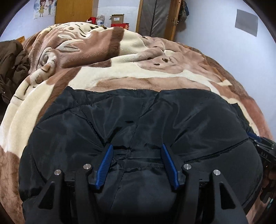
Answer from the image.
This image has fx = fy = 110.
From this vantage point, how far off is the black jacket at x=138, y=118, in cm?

From the lens, the black jacket at x=138, y=118 is about 11.7 cm away.

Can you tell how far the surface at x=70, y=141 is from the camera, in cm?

From the lens, the surface at x=70, y=141 is about 9.6 cm away.

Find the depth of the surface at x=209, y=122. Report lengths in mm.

From where the picture was taken, the surface at x=209, y=122 is about 110 mm away.

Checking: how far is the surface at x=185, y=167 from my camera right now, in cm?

The estimated depth of the surface at x=185, y=167 from the camera is 6.5 cm.

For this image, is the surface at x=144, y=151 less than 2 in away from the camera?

No

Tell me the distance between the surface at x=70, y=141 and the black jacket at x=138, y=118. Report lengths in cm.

In the real scene, the surface at x=70, y=141 and the black jacket at x=138, y=118 are separated by 7.8 cm, point to point.

